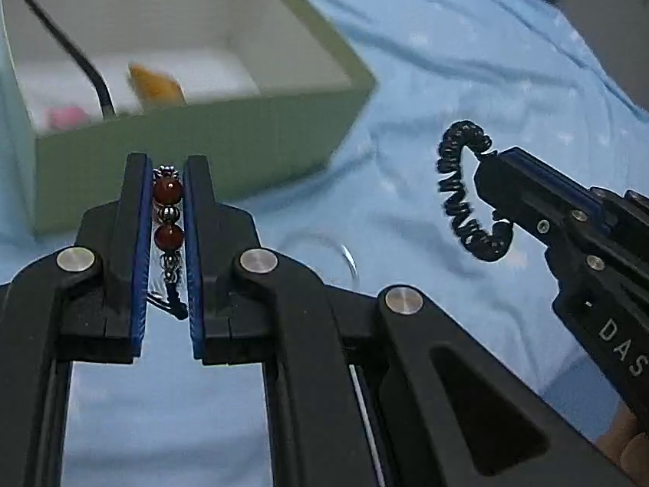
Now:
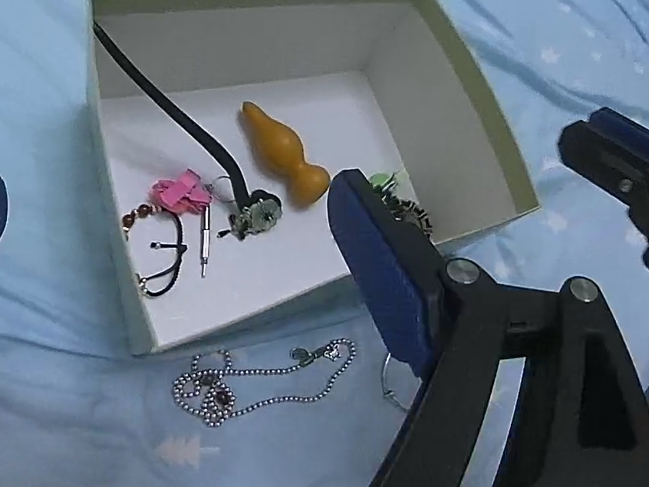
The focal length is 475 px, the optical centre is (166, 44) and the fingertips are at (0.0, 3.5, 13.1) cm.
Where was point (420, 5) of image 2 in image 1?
out of view
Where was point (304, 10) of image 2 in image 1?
out of view
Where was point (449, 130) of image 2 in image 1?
[297, 59]
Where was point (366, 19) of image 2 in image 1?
out of view
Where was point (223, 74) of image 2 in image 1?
[109, 41]
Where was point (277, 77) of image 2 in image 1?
[155, 49]
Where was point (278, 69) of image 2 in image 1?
[155, 41]
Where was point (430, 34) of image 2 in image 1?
out of view
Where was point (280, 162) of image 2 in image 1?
[162, 103]
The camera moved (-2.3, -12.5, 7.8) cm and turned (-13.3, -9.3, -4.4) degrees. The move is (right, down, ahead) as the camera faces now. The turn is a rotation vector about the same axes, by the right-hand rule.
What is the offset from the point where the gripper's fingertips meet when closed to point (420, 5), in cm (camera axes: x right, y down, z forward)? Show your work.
In image 1: out of view, so can't triangulate
Estimated depth ~ 31.0 cm
Right of the camera ~ 18.6 cm
Down from the camera ~ -2.8 cm
From the fingertips = (right, down, depth) - fingertips = (18.6, -2.8, 31.0) - (0.0, 3.5, 13.1) = (18.6, -6.3, 17.9) cm
If I closed now, would that point be between the fingertips? no
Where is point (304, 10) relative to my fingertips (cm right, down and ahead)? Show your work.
In image 1: out of view, so can't triangulate
Estimated depth ~ 29.8 cm
Right of the camera ~ 9.0 cm
Down from the camera ~ -2.2 cm
From the fingertips = (right, down, depth) - fingertips = (9.0, -2.2, 29.8) - (0.0, 3.5, 13.1) = (9.0, -5.7, 16.7) cm
If I closed now, would that point be between the fingertips? no
